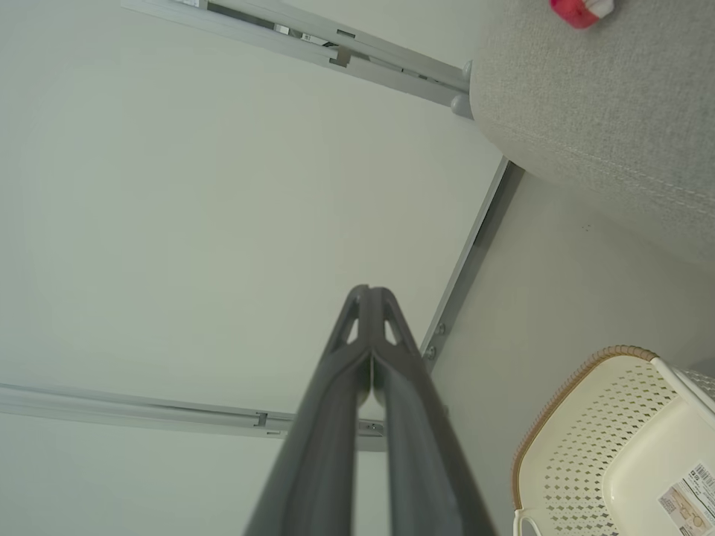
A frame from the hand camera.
Is distance camera to point (184, 510) smaller than 300 mm?
no
Work out how much farther point (115, 24) lies from the camera than point (609, 74) does.
428 mm
Looking at this photo, what's the depth of point (562, 298)?
674 mm
